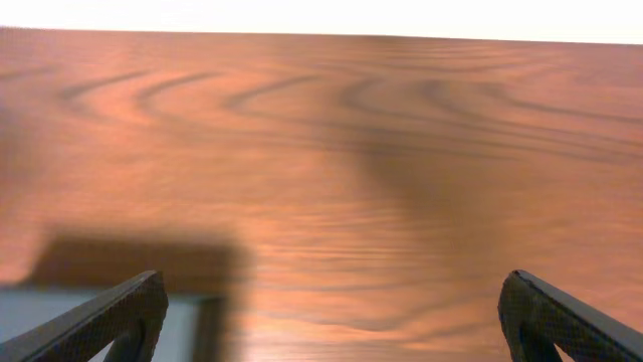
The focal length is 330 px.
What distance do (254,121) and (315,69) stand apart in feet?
0.319

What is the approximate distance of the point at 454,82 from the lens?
1.258ft

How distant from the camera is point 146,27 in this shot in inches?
15.78

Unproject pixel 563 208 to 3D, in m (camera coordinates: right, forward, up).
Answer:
(0.254, 0.336, -0.030)

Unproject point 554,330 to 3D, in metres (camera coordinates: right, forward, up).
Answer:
(0.053, 0.072, -0.034)

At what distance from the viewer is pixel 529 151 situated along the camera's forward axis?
14.01 inches

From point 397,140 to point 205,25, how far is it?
10.65 inches

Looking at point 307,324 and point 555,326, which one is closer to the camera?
point 555,326

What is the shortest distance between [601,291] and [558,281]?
0.132 ft

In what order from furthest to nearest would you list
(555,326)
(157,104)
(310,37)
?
(310,37), (157,104), (555,326)

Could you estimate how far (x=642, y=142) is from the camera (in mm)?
359

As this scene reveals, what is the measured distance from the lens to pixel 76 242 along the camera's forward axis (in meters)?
0.328

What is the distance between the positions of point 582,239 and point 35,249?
0.553 m

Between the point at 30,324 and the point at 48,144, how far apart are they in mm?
187

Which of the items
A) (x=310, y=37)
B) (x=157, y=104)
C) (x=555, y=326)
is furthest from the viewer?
(x=310, y=37)

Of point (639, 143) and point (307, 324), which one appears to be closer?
point (307, 324)

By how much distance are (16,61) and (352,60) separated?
0.408 m

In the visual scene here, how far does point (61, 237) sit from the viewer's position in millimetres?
330

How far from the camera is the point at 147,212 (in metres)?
0.337

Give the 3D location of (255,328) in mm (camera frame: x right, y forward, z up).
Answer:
(-59, 304, -139)

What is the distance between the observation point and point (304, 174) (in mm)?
349

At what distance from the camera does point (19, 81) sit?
0.386m
